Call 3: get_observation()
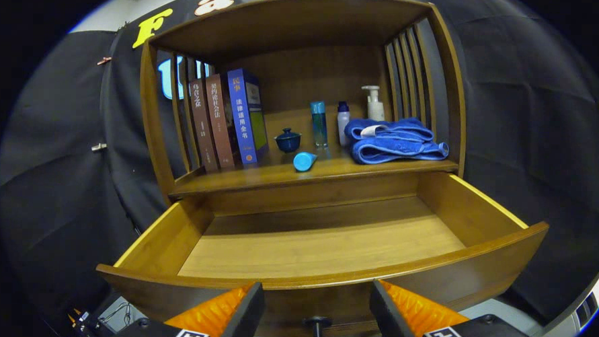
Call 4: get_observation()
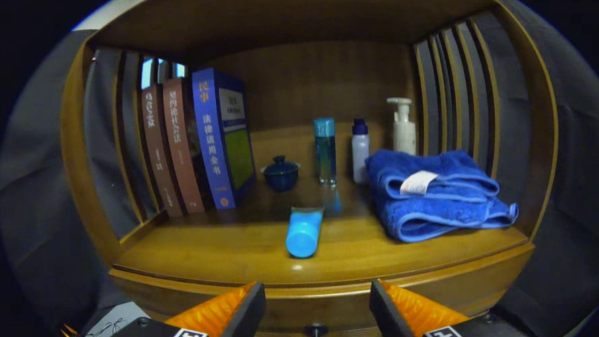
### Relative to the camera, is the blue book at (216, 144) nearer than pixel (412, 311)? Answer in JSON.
{"result": false}

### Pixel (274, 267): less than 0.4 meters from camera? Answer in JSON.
{"result": true}

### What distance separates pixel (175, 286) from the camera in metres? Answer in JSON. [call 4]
{"result_m": 0.157}

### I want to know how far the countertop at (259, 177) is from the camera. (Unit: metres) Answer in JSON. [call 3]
{"result_m": 0.381}

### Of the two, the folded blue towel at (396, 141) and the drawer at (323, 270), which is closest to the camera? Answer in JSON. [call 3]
{"result": "drawer"}

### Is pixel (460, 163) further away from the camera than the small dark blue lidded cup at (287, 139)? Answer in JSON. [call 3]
{"result": false}

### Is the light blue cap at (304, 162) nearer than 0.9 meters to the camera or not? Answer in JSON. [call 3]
{"result": true}

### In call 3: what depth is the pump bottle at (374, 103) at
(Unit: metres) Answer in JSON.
{"result_m": 0.556}

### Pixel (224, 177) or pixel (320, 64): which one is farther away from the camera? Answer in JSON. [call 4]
{"result": "pixel (320, 64)"}

